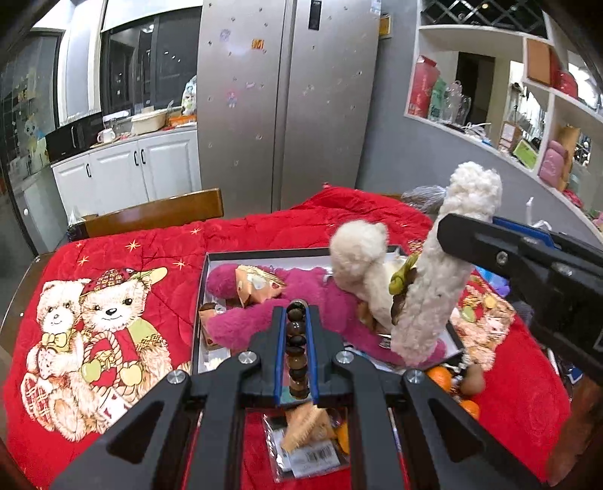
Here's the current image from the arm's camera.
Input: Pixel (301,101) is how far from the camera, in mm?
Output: 961 millimetres
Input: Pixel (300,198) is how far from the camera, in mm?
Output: 1322 millimetres
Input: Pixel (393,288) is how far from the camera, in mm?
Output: 131 millimetres
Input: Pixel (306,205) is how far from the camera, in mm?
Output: 512 millimetres
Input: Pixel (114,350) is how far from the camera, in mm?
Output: 208 millimetres
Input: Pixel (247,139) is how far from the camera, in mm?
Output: 1032 millimetres
